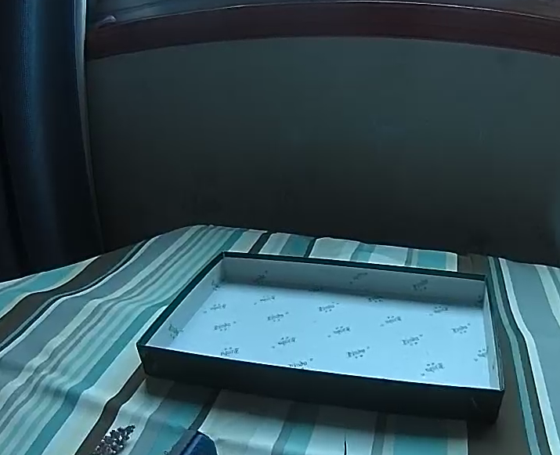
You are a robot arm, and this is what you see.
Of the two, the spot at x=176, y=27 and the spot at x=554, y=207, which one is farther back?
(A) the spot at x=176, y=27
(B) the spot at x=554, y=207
(A) the spot at x=176, y=27
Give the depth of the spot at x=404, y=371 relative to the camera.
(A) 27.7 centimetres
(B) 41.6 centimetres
(B) 41.6 centimetres
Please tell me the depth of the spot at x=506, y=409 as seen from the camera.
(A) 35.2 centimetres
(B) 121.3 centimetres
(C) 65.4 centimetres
(A) 35.2 centimetres
